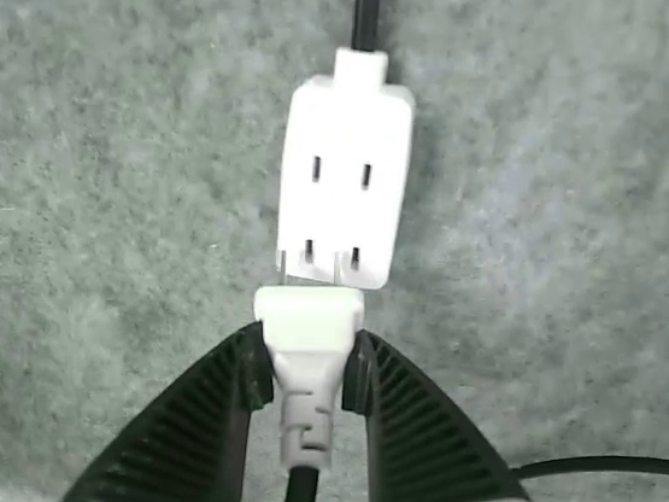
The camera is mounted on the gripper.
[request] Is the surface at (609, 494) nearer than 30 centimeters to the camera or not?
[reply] Yes.
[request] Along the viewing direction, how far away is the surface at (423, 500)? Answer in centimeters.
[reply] 8.2 centimeters.
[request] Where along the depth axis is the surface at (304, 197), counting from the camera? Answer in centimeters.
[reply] 13.4 centimeters.
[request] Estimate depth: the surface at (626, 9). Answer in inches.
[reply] 4.8 inches.
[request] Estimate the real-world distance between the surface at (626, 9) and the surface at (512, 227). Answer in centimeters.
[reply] 5.7 centimeters.
